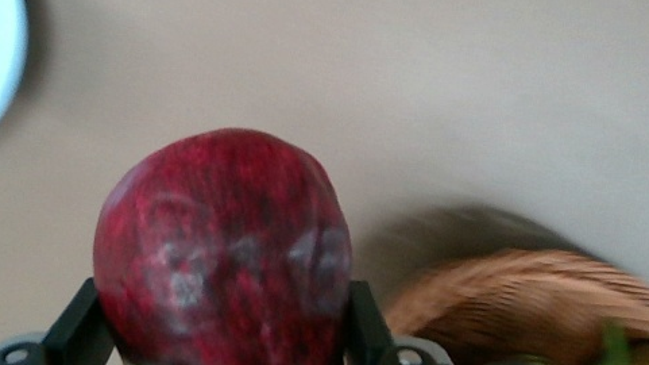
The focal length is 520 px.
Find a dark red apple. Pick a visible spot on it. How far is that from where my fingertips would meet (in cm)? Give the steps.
Where the fingertips would meet: pixel (227, 320), depth ~ 16.4 cm
Dark red apple: pixel (221, 238), depth ~ 11.6 cm
Forward = object depth - fingertip depth = 11.6 - 16.4 = -4.8 cm
Right of the fingertips ~ 0.2 cm
Down from the fingertips ~ -3.7 cm
Distance = sqrt(forward**2 + right**2 + down**2) = sqrt((-4.8)**2 + 0.2**2 + (-3.7)**2) = 6.1 cm
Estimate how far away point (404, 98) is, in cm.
37.0
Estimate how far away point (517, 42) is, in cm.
36.2
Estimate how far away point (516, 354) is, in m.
0.411
